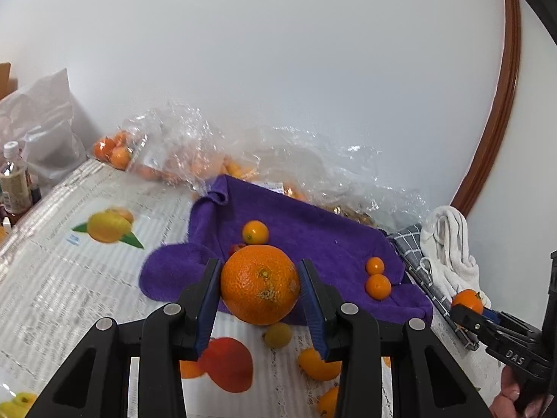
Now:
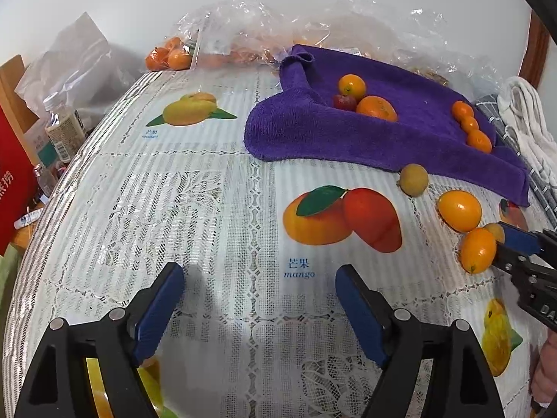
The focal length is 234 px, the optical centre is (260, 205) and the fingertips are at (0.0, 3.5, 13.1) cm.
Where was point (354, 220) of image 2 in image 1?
[209, 363]
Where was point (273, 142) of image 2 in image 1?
[160, 286]
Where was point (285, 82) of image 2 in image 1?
[191, 224]
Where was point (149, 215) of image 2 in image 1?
[59, 317]
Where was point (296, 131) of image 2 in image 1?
[180, 282]
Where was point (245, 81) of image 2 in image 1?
[164, 206]
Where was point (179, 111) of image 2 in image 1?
[100, 224]
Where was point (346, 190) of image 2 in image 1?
[212, 338]
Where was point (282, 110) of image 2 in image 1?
[171, 263]
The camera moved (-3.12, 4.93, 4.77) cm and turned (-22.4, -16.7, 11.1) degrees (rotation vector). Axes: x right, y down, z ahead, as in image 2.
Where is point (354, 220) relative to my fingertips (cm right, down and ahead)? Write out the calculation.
In image 1: (209, 363)
Lens distortion: too large to triangulate
Depth ≈ 14.1 cm
Right of the camera ≈ 6.1 cm
Down from the camera ≈ 0.9 cm
From the fingertips = (right, down, depth) - fingertips = (6.1, 0.9, 14.1) - (0.0, 3.5, 13.1) = (6.1, -2.6, 1.0) cm
Between the fingers? no
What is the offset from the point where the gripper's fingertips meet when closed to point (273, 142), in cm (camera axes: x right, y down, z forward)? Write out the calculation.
In image 1: (160, 286)
Lens distortion: too large to triangulate
Depth ≈ 16.7 cm
Right of the camera = (x - centre x) · depth / focal length = (273 - 260) · 16.7 / 234 = 0.9 cm
Down from the camera = (y - centre y) · depth / focal length = (142 - 205) · 16.7 / 234 = -4.5 cm
From the fingertips = (right, down, depth) - fingertips = (0.9, -4.5, 16.7) - (0.0, 3.5, 13.1) = (0.9, -8.0, 3.6) cm
Between the fingers? no
